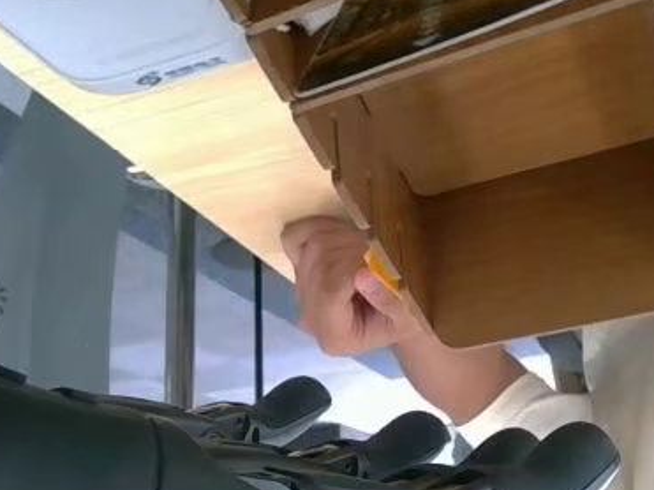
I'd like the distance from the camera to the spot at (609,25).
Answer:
232 mm
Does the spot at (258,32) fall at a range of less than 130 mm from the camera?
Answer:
no
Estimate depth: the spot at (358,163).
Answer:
244 mm
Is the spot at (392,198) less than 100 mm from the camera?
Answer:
no
